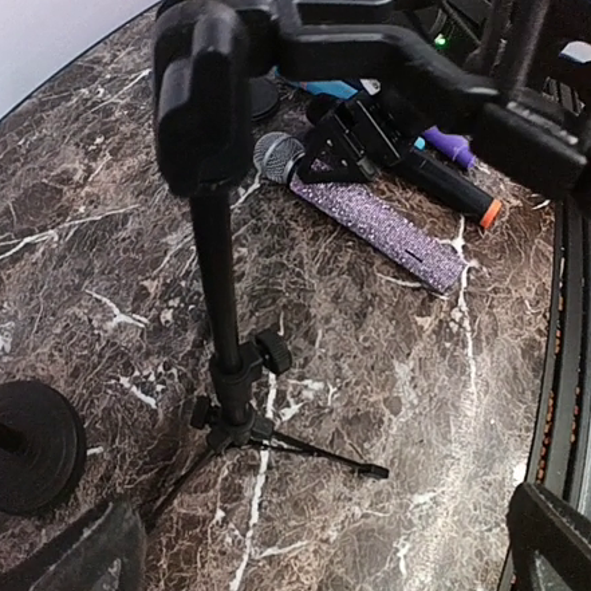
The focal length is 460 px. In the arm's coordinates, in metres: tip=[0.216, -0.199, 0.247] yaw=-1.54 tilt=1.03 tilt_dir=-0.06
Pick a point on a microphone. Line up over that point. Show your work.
Microphone: at (350, 204)
Going straight down, the gripper lands at: (277, 543)
Error right in the picture ≈ 0.057 m
Error up in the picture ≈ 0.288 m
Picture right, in the arm's axes = (cos(yaw), sin(yaw)) = (cos(-1.54), sin(-1.54)) = (0.031, -1.000)
Picture up, in the arm's axes = (-sin(yaw), cos(yaw)) = (1.000, 0.031)
Move = error right * picture right + error up * picture up = 0.057 * (0.031, -1.000) + 0.288 * (1.000, 0.031) = (0.290, -0.048) m
Goal = tip + move = (0.216, -0.199) + (0.290, -0.048) = (0.506, -0.247) m
Distance to move = sqrt(0.290^2 + (-0.048)^2) = 0.294 m
Lined up already (within 0.02 m)? 0.294 >= 0.02, so no
